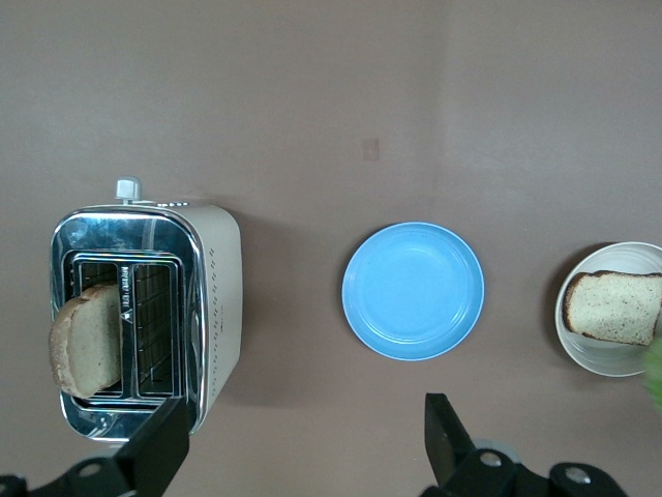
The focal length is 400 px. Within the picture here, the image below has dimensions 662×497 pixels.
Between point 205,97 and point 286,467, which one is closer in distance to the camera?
point 205,97

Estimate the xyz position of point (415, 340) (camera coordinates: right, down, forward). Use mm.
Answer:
(118, 126, 582)

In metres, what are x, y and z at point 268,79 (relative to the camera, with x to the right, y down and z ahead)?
(-0.089, -0.234, 0.537)

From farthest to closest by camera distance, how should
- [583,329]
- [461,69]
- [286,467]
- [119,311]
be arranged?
[286,467] → [583,329] → [461,69] → [119,311]

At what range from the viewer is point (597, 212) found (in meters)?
0.57

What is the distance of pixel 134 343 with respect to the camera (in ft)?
1.32

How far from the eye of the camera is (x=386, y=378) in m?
0.60

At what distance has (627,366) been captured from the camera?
58.0cm

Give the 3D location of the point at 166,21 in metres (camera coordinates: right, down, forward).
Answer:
(-0.223, -0.306, 0.525)

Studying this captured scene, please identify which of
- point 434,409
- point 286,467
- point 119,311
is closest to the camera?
point 434,409

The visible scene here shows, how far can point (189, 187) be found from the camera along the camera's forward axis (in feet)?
1.83

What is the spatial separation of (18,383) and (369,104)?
0.66 m

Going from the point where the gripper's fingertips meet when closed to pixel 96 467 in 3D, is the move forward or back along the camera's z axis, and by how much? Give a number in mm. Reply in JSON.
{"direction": "back", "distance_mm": 61}

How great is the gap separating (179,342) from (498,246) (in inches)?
17.21

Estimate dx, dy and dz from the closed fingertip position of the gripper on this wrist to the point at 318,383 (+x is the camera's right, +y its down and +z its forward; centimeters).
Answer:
(-1.4, 13.3, 43.6)

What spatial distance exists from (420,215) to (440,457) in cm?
46.2

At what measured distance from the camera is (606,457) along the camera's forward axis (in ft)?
2.03

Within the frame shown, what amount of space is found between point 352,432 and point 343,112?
471 millimetres

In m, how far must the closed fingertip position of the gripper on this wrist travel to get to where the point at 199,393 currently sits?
0.29

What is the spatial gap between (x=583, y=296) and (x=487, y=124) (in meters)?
0.28

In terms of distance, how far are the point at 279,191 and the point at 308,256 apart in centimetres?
10.0

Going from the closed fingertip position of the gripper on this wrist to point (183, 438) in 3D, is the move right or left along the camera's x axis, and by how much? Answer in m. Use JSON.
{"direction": "left", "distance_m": 0.045}

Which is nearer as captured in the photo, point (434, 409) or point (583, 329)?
point (434, 409)

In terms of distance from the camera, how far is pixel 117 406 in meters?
0.41

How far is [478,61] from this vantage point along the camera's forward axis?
535 mm

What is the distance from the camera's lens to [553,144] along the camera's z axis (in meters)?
0.55
